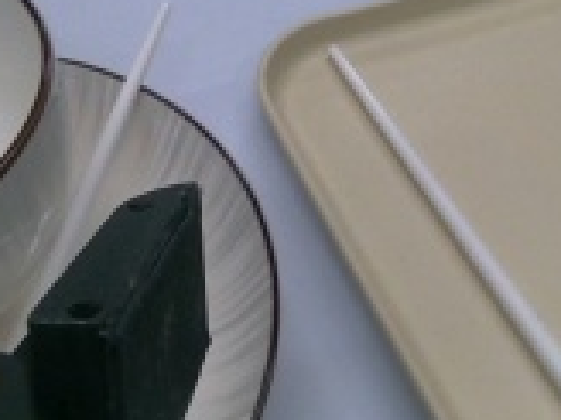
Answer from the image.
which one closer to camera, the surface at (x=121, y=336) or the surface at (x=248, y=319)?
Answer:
surface at (x=121, y=336)
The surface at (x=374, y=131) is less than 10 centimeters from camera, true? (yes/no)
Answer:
no
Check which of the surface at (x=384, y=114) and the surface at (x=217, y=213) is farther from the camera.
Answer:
surface at (x=384, y=114)
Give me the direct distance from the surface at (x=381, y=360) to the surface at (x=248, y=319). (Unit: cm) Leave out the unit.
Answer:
4.1
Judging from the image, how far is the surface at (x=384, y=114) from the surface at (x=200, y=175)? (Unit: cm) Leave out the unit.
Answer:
7.4
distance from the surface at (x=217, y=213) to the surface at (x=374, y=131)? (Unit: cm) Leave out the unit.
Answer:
7.0
